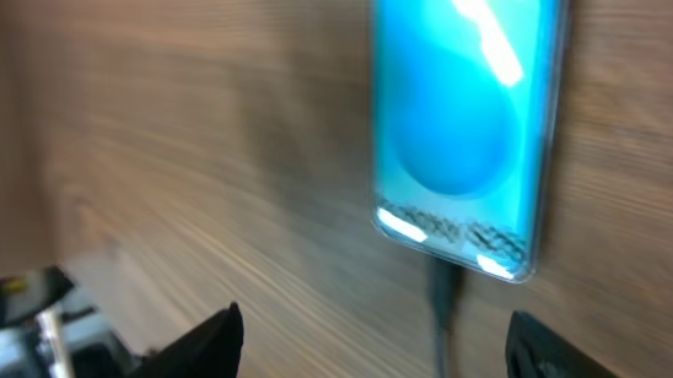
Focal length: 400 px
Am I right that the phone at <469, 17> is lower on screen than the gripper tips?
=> No.
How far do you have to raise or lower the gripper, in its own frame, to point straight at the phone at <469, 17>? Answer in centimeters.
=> It's 6.6 centimeters up.
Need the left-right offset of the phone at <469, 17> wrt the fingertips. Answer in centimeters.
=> That's 3.1 centimeters right.
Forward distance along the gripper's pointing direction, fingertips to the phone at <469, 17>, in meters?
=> About 0.068 meters.
